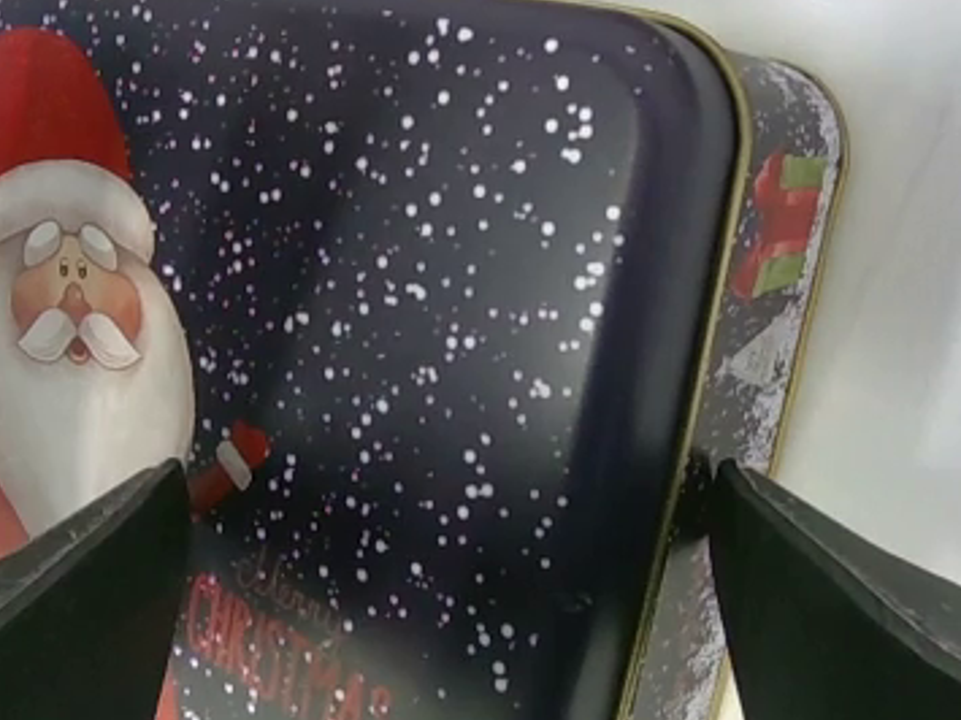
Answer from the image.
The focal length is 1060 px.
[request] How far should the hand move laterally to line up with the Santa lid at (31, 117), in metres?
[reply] About 0.066 metres to the left, I think.
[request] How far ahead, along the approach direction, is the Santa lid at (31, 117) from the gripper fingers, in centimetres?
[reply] 5.8 centimetres along the approach axis.
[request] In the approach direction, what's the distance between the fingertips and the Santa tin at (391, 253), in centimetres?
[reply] 1.4 centimetres or so.
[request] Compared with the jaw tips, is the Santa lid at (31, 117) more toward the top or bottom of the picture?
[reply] The Santa lid at (31, 117) is nearer the top of the picture than the jaw tips.
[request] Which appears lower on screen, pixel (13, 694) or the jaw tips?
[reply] In the camera image, pixel (13, 694) appears lower than the jaw tips.
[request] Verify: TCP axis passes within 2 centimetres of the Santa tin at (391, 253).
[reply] no
